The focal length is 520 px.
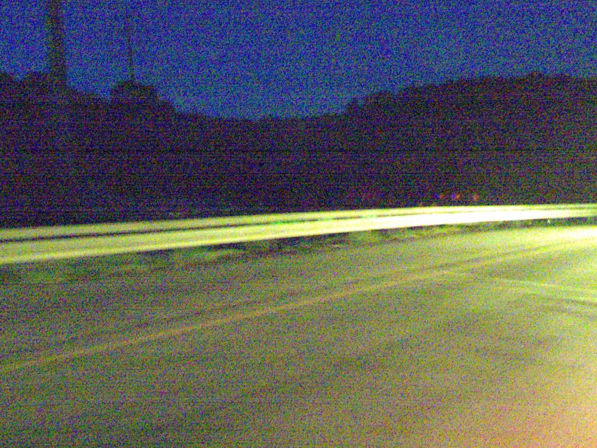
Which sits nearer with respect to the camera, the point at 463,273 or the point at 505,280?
the point at 505,280

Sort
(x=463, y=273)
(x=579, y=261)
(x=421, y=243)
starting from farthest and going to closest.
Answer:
(x=421, y=243) > (x=579, y=261) > (x=463, y=273)

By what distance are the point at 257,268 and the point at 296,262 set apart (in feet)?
3.42

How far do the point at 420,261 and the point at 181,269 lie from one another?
4.87 metres

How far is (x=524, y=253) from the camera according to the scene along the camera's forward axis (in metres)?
13.0

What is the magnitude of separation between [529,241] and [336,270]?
8.07 meters

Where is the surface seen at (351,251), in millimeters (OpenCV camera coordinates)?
(1186, 609, 12742)

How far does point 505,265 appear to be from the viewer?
10.9 metres

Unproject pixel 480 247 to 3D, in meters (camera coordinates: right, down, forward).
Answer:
(4.49, 0.53, 14.16)

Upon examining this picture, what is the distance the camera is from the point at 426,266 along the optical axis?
34.6ft

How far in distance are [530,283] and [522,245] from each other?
623cm

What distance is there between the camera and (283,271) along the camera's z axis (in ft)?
32.0

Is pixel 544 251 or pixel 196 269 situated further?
pixel 544 251

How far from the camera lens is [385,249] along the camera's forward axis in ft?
43.9

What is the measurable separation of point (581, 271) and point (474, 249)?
3.23 meters

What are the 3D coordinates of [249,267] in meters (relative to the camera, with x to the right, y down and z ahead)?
(-0.95, 0.80, 10.01)

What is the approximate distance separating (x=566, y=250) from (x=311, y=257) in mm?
6351

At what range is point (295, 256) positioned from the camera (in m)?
11.8

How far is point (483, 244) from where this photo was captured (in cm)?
1482

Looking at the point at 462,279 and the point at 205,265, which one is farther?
the point at 205,265

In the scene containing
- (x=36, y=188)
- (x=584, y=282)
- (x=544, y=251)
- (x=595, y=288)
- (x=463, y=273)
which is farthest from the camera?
(x=36, y=188)

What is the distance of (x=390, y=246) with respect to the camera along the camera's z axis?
13944 mm

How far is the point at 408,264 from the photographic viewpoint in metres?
10.9
